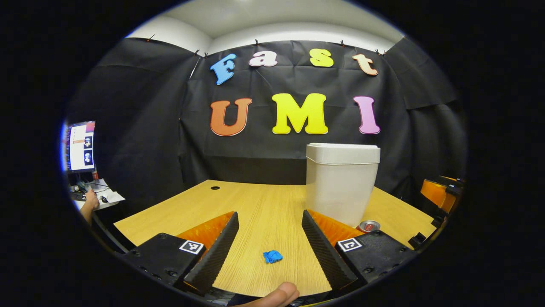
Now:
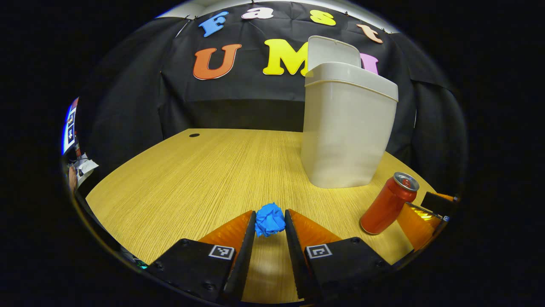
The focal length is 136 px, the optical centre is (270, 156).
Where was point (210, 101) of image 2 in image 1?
[227, 157]
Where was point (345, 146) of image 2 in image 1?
[332, 207]
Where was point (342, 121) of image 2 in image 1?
[329, 191]
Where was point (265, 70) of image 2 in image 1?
[274, 130]
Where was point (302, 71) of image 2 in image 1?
[306, 129]
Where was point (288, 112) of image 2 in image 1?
[295, 168]
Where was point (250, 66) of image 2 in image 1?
[261, 124]
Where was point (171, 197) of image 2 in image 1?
hidden
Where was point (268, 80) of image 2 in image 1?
[277, 139]
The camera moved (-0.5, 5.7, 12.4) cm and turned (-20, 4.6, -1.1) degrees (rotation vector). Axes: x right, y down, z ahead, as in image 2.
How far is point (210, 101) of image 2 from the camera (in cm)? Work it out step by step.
Match in image 1: (227, 157)
Lens distortion: too large to triangulate
Estimated depth ≈ 62.7 cm
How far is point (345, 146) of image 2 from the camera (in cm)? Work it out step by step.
Match in image 1: (332, 207)
Lens distortion: too large to triangulate
Estimated depth ≈ 22.1 cm
